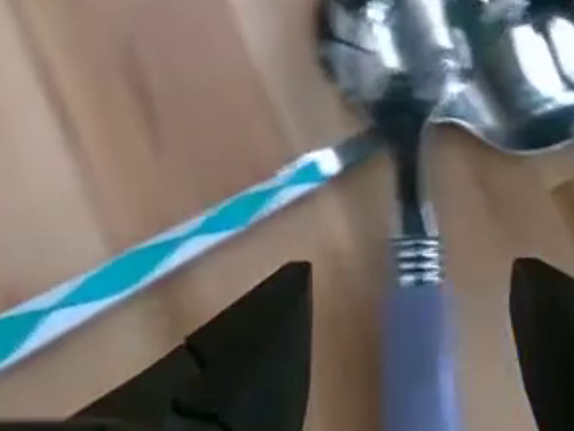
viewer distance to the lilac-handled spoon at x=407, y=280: 0.124m
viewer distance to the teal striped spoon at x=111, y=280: 0.128m
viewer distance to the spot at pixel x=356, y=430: 0.128m
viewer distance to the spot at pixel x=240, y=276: 0.132m
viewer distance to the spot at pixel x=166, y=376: 0.068m
